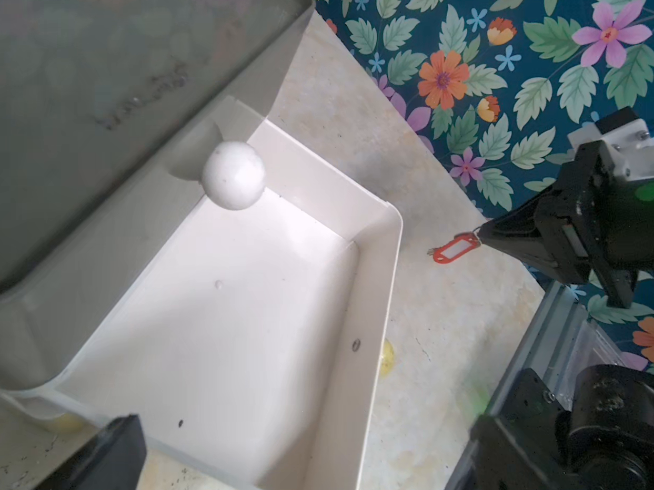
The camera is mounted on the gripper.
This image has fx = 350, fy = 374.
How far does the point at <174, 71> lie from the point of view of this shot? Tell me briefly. The point at <174, 71> sits about 4.8 inches away.
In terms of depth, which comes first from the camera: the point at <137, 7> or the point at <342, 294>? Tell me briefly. The point at <137, 7>, I think.
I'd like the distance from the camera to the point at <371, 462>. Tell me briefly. It's roughly 12.4 inches from the lens.
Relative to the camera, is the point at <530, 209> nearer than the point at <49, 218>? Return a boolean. False
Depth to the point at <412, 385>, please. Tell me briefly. The point at <412, 385> sits about 14.6 inches away.
